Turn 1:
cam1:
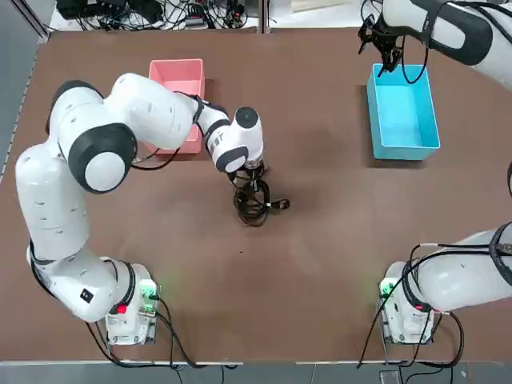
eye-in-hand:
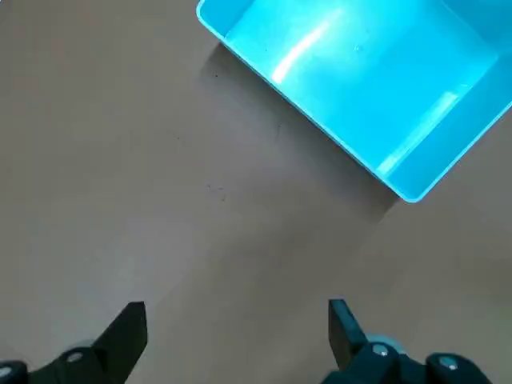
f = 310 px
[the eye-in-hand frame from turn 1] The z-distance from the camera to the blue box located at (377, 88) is 0.42 m.
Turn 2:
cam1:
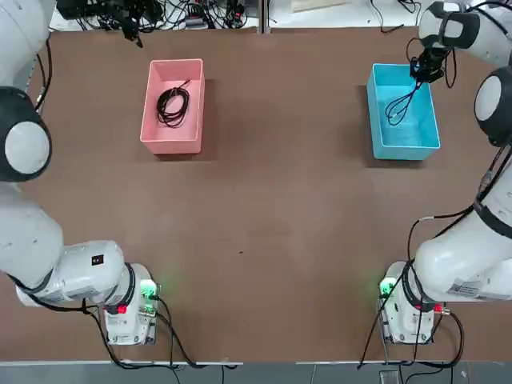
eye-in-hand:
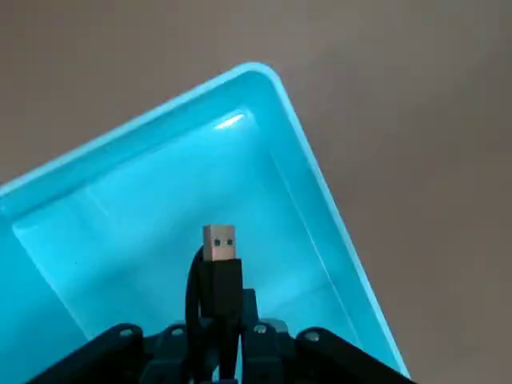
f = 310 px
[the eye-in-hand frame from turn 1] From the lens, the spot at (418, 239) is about 0.45 m away.
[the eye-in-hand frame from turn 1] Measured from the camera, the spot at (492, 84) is 0.38 m away.
